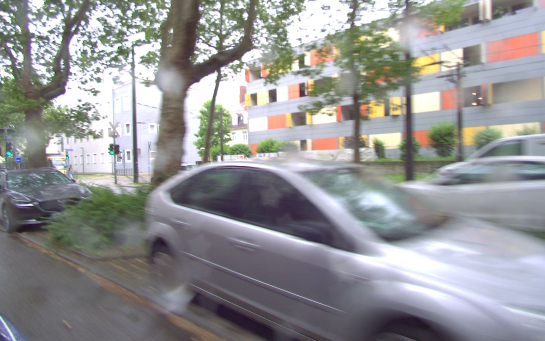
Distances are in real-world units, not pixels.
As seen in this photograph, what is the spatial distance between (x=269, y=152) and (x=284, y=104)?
18.8 feet

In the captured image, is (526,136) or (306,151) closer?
(526,136)

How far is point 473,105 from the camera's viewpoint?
80.7 ft

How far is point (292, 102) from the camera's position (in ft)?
110

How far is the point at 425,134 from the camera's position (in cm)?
2528

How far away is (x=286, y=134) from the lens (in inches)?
1308

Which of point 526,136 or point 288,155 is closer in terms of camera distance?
point 526,136

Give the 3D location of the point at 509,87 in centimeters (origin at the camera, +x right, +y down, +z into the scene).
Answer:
(1555, -528, 2175)

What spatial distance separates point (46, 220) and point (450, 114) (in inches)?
986

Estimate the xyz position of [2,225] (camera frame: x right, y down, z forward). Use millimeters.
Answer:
(-6184, 1209, 7581)

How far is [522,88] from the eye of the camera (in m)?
21.4

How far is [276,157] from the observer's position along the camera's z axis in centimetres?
2955

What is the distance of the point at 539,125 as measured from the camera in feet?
68.4

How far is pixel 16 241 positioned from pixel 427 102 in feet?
84.7

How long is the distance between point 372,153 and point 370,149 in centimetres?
40

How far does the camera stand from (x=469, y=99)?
2458 cm

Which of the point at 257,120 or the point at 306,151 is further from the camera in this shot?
the point at 257,120

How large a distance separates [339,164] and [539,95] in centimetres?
1304

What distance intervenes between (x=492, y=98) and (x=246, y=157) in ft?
69.5

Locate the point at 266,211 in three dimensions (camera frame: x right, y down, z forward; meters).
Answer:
(-0.05, 0.32, 2.68)

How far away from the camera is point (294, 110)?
33.4 m

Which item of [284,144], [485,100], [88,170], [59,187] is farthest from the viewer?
[88,170]

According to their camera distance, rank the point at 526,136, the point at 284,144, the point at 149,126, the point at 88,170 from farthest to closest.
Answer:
the point at 88,170 > the point at 149,126 > the point at 284,144 > the point at 526,136
